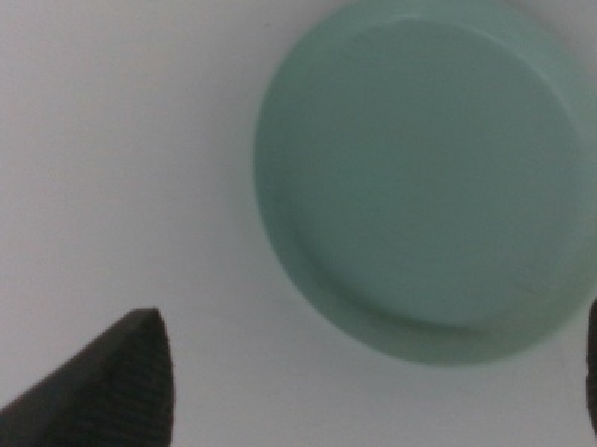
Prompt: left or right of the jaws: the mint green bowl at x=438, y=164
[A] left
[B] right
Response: B

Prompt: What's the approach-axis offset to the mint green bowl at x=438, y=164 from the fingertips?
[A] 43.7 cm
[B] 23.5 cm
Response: B

